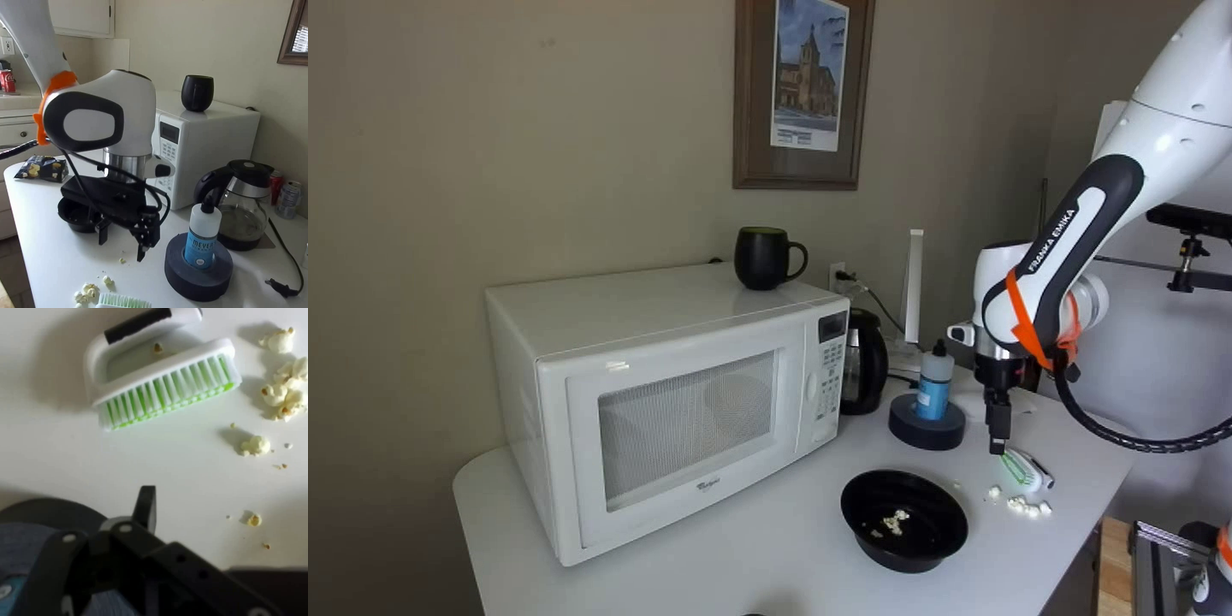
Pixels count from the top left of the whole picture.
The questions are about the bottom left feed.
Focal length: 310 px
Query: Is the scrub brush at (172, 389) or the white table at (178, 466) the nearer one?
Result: the scrub brush
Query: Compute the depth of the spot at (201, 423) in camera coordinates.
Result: about 24.1 cm
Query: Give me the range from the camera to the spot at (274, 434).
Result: about 23.7 cm
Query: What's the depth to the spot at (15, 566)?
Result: about 23.0 cm
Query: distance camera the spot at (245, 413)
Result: about 23.5 cm
